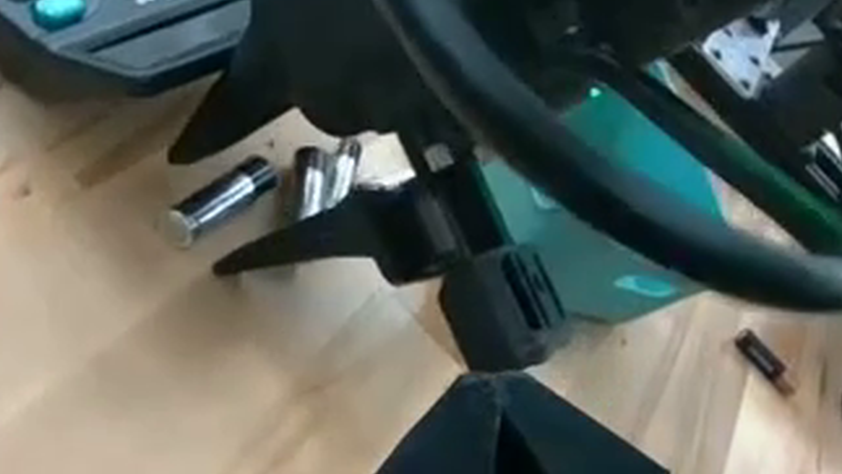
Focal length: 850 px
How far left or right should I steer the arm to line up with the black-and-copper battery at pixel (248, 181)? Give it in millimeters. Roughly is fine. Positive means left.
+75
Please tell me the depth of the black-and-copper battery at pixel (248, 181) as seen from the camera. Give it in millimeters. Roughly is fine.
306
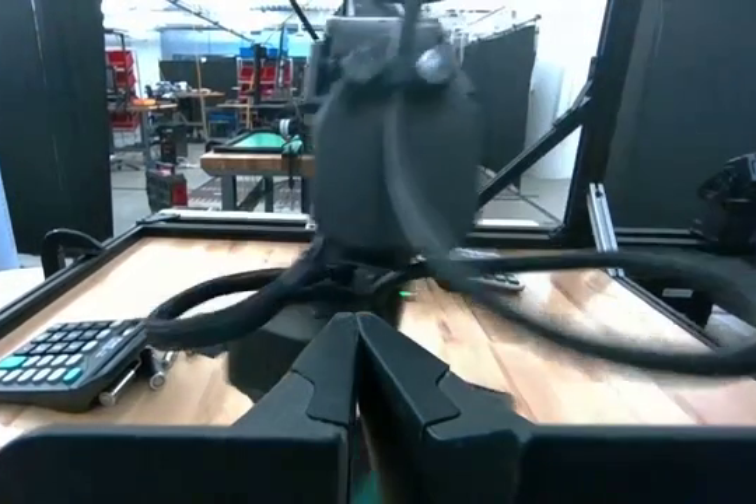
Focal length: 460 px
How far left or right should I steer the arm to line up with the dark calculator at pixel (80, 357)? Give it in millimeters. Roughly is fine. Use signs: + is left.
+212
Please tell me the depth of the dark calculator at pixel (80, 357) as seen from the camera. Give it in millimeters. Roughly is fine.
380
